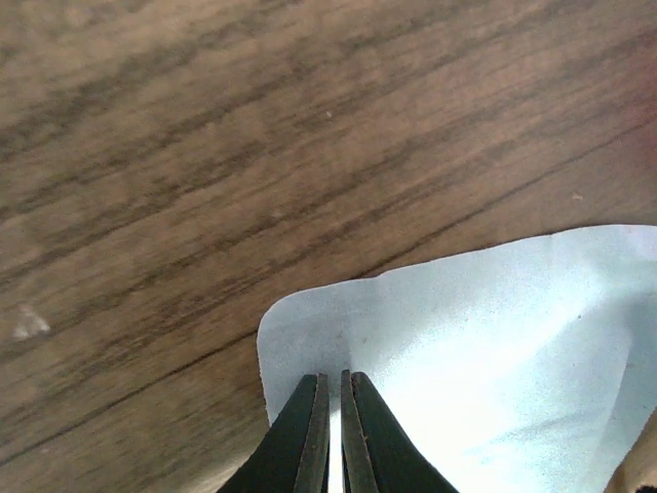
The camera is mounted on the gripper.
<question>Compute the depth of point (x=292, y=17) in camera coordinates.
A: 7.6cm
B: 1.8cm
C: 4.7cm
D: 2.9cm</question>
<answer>A</answer>
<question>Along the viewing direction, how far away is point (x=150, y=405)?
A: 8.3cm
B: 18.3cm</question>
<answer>A</answer>
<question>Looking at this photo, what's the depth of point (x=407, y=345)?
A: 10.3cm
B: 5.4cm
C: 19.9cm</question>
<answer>A</answer>
